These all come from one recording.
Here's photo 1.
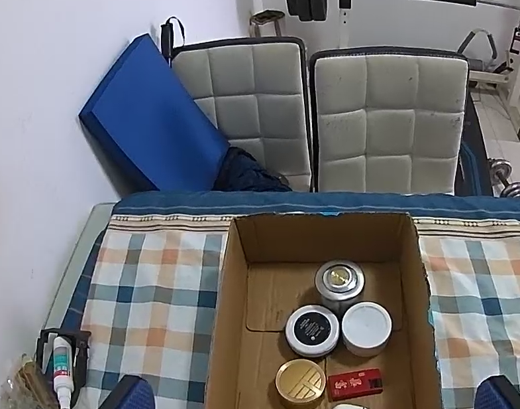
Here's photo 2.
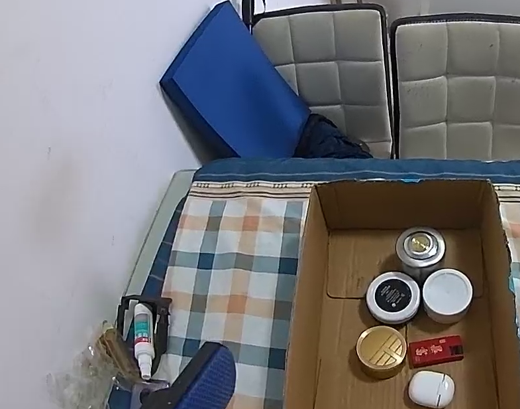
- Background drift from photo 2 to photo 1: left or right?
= left
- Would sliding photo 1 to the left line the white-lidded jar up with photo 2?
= no
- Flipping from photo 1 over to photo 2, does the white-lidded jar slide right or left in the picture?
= right
